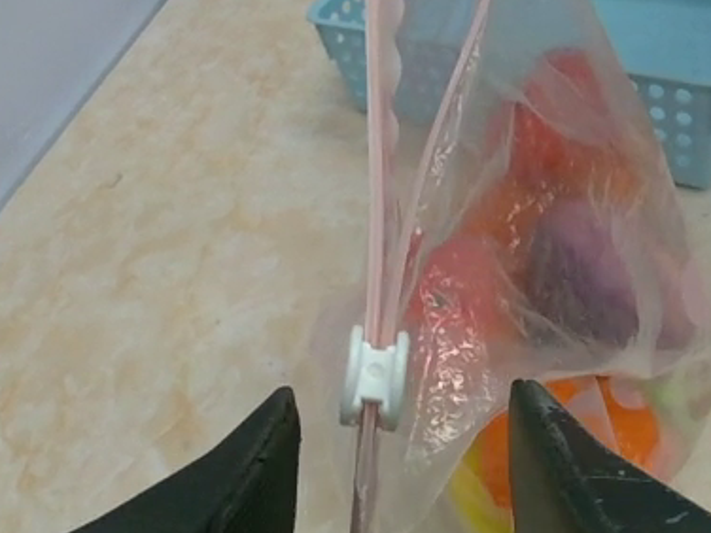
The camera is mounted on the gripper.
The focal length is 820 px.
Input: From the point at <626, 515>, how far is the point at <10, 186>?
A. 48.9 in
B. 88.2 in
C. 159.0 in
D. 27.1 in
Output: D
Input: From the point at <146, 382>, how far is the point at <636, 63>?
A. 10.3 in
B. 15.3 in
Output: B
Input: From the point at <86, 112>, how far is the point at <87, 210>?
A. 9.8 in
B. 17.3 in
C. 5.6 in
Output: C
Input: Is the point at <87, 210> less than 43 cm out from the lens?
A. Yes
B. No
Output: B
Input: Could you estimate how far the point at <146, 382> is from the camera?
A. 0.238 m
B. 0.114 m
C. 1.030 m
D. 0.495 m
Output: D
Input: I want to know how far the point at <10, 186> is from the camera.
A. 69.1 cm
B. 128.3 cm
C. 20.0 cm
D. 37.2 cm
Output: A
